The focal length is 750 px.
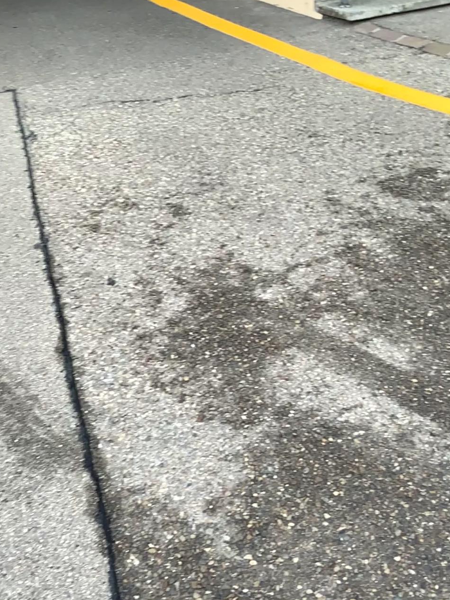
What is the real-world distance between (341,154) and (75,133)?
4.24 ft

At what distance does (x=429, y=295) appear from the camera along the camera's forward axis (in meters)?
2.41

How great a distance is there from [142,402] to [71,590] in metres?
0.59

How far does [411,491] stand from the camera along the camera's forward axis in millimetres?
1768

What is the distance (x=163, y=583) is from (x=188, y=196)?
1793 millimetres

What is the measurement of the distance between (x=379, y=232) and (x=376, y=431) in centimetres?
103

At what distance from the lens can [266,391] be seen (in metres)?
2.09

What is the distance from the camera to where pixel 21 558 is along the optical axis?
1.69m

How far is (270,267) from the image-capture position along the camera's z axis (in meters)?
2.61

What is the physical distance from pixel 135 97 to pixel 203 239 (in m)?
1.53

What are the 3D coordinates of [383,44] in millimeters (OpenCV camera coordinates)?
(948, -1526, 4561)

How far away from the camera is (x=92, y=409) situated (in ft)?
6.80

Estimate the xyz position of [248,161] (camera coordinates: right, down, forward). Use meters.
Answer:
(0.10, -0.60, 3.31)

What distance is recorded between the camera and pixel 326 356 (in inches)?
86.6

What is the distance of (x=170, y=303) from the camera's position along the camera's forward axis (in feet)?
8.09

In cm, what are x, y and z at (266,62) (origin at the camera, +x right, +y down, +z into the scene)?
(24, -137, 439)

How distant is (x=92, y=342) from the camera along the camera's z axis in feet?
7.60
